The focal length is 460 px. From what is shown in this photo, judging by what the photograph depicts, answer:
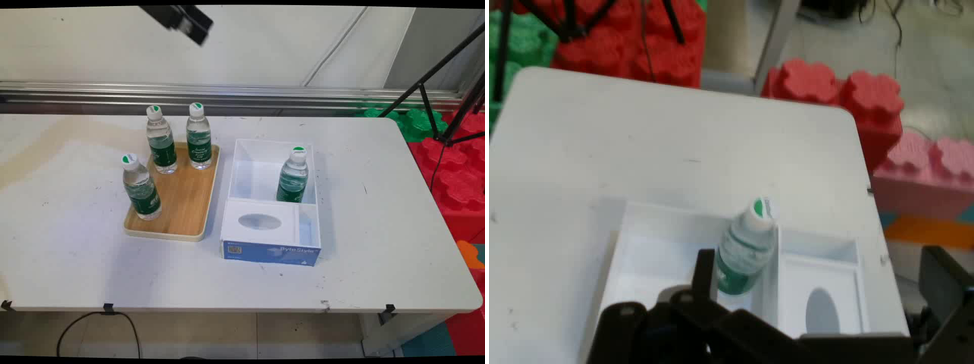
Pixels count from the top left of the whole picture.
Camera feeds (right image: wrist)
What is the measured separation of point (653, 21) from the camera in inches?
39.76

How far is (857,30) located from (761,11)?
0.570 metres

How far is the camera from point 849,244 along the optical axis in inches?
23.59

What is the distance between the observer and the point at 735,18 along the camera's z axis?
1.953m

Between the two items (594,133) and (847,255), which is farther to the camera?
(594,133)

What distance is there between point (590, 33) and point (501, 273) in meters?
0.582

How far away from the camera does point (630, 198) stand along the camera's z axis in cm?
65.9

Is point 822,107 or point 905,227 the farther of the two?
point 905,227

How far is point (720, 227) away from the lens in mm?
596

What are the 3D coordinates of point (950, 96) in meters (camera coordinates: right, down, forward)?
(0.994, -0.389, 2.103)

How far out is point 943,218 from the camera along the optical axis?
1.383 metres

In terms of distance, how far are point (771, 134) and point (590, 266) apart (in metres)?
0.379

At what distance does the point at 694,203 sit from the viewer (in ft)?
2.217

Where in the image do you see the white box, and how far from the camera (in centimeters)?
(664,259), 60.8 centimeters

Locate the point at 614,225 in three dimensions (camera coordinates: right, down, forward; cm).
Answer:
(-16.0, 6.0, 62.6)

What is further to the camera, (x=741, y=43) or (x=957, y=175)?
(x=741, y=43)

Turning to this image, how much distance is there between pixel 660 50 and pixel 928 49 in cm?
180.5

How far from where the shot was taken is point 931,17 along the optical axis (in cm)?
253.8
